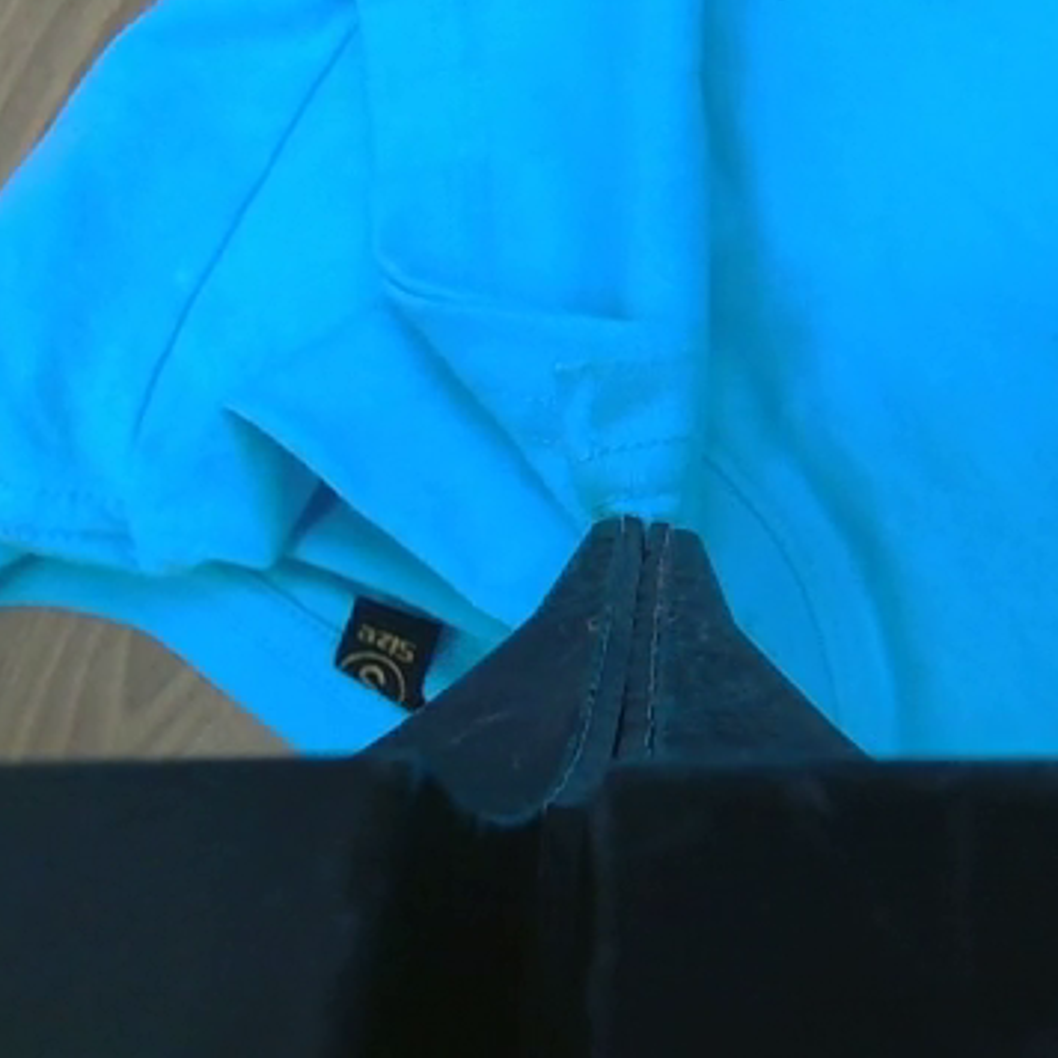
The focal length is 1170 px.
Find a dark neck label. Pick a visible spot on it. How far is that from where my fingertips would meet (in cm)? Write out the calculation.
Where the fingertips would meet: at (649, 547), depth ≈ 14.9 cm
Dark neck label: at (367, 655), depth ≈ 20.4 cm
Ahead = object depth − fingertip depth = 20.4 − 14.9 = 5.5 cm
Right of the fingertips ≈ -5.2 cm
Down from the fingertips ≈ 2.5 cm
Straight-line distance = √(ahead² + right² + down²) = √(5.5² + (-5.2)² + 2.5²) = 8.0 cm
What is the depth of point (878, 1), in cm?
20.2
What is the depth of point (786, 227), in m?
0.200
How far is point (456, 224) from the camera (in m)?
0.191
